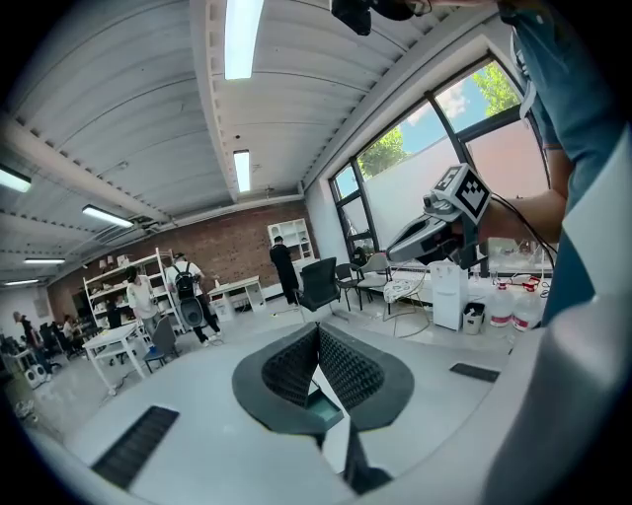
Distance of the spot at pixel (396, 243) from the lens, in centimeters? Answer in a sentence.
The distance between the lens and the spot at pixel (396, 243) is 25.3 cm.
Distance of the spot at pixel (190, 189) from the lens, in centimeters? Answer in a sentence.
The distance between the lens and the spot at pixel (190, 189) is 252.2 cm.
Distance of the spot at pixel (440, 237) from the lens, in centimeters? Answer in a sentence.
The distance between the lens and the spot at pixel (440, 237) is 19.9 cm.
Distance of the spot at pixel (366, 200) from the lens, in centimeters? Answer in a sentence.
The distance between the lens and the spot at pixel (366, 200) is 279.7 cm.
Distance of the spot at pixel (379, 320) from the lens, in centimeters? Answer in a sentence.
The distance between the lens and the spot at pixel (379, 320) is 192.0 cm.
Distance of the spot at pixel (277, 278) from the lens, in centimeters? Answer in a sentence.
The distance between the lens and the spot at pixel (277, 278) is 429.1 cm.
